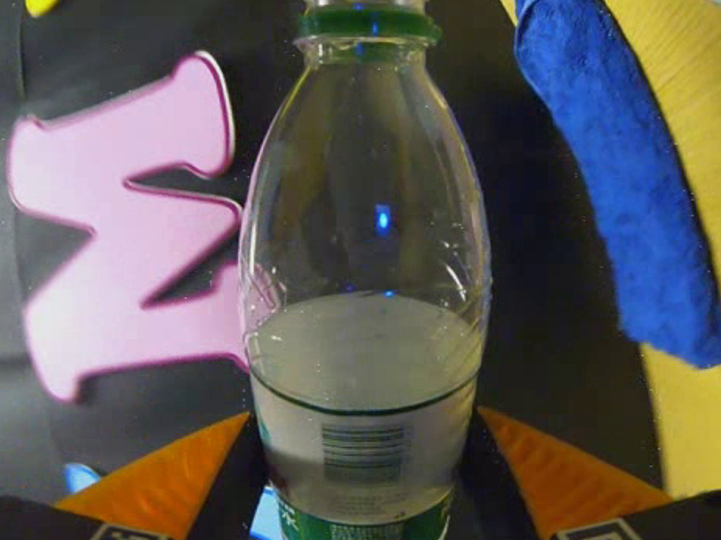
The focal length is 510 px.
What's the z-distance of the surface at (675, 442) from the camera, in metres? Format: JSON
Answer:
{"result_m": 0.414}
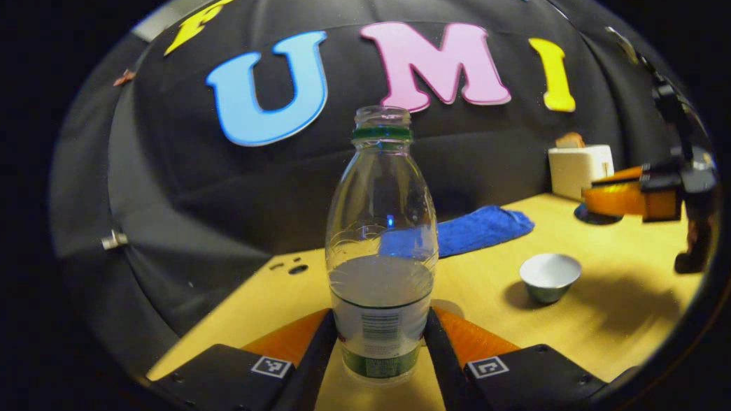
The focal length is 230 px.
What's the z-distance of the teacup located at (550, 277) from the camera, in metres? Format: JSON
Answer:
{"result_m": 0.207}
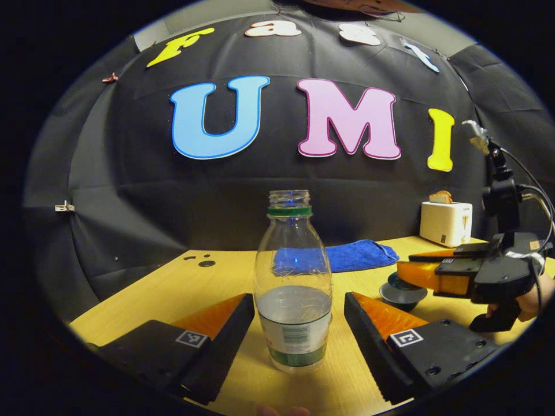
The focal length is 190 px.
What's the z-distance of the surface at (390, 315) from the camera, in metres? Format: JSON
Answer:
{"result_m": 0.086}
